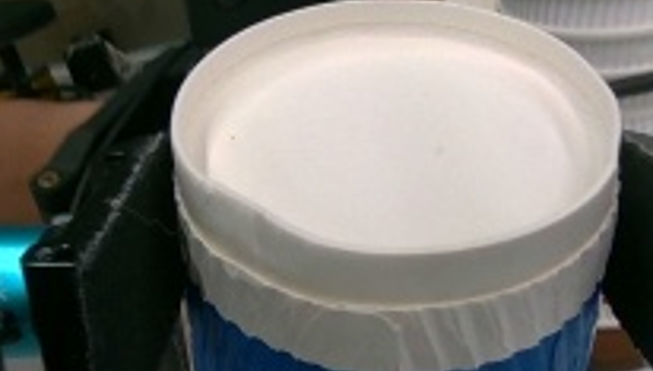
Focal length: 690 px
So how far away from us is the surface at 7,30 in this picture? Roughly 70.5 in
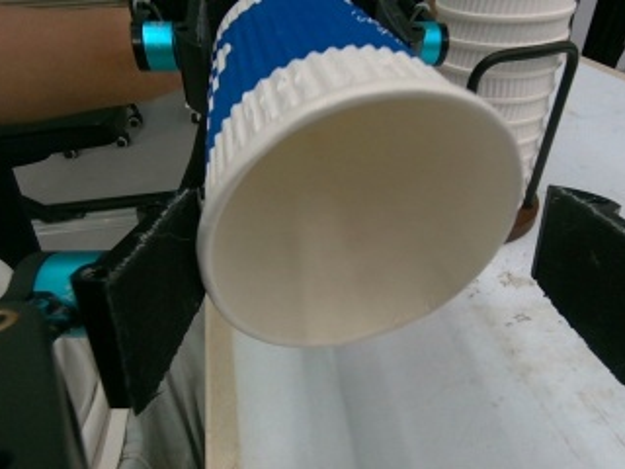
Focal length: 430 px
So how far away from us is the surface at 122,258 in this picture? Roughly 3.0 in
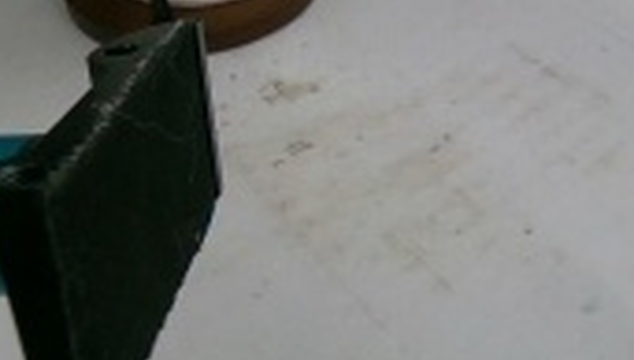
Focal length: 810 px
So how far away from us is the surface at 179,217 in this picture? Roughly 4.1 in
